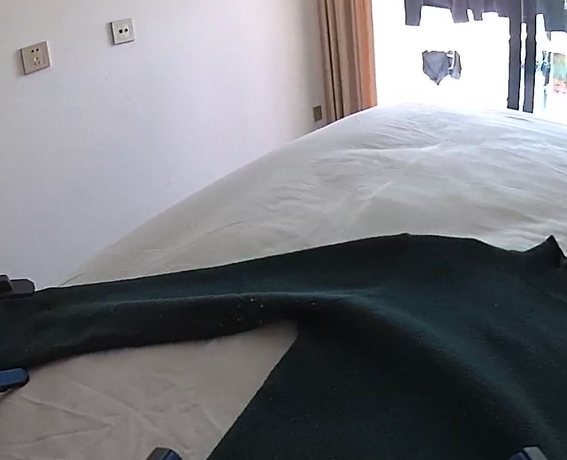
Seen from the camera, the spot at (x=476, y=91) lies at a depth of 3250 mm.
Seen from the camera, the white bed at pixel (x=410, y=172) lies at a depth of 686 mm.
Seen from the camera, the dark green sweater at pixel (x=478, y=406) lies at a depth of 241 mm.
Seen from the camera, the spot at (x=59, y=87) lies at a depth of 1102 mm.
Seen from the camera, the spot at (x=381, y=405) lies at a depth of 261 mm.
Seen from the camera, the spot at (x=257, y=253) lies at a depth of 469 mm.
